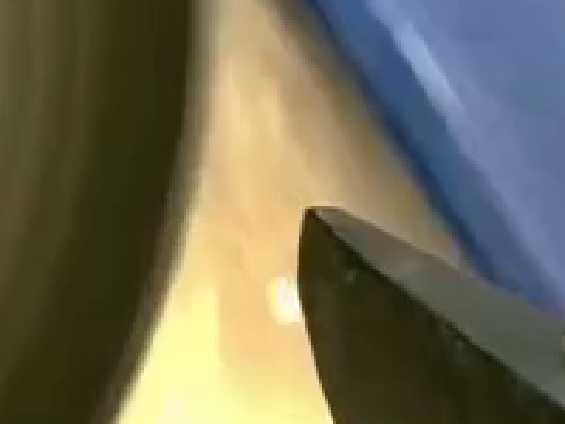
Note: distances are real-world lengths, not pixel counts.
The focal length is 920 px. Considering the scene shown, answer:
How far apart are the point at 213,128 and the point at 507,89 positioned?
44mm

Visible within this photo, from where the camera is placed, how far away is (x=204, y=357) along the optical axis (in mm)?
138

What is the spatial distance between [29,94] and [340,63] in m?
0.047

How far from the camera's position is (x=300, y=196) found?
14.2cm

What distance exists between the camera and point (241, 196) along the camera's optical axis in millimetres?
141

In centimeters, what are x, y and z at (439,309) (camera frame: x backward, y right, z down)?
(-8.4, 1.2, 0.8)

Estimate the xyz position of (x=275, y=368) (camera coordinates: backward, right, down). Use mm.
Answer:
(-139, -2, 22)

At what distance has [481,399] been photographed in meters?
0.078

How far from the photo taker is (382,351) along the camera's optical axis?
9.2 cm

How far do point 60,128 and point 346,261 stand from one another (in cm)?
5.1

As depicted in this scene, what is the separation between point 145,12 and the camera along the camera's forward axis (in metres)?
0.128

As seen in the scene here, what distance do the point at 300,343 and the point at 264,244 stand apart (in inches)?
0.59

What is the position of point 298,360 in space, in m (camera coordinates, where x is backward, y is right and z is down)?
(-0.140, 0.001, 0.021)

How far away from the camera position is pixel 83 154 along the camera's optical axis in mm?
128

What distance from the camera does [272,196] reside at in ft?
0.465

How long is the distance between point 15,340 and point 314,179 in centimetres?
5.0

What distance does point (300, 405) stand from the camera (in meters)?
0.139

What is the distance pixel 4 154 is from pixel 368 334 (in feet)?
0.199
